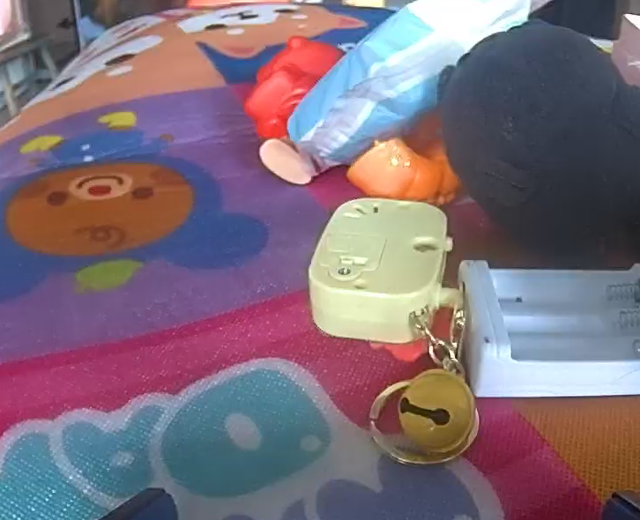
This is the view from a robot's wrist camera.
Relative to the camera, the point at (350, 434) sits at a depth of 17.5 centimeters.
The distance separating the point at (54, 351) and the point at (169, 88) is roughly 22.4 centimeters.
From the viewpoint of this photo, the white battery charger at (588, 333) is 18.6 centimeters away.
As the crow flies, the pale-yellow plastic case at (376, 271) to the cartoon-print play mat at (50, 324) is 11.3 centimeters.
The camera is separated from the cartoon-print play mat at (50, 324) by 21.4 centimeters.
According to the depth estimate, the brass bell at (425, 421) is 16.5 centimeters from the camera.
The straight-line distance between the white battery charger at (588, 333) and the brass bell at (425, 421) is 6.1 centimeters.
